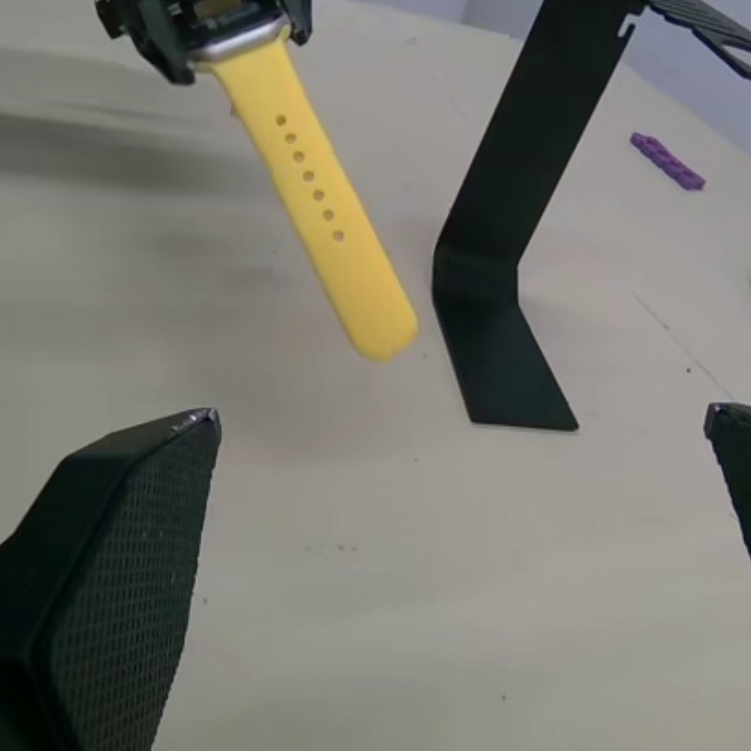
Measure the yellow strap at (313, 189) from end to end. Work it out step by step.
Physical size ≈ 10.2 cm
Opposite edges: (245, 52), (395, 353)
Apparent size = √((395 - 245)² + (353 - 52)²) = 336 px
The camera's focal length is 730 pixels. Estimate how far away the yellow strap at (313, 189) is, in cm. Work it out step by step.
Distance = focal length × physical size / apparent size = 730 × 10.2 / 336 = 22.2 cm
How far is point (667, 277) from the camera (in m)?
0.499
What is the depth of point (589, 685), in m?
0.233
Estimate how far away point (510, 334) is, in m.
0.372
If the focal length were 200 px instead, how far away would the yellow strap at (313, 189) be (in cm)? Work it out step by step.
Distance = focal length × physical size / apparent size = 200 × 10.2 / 336 = 6.1 cm
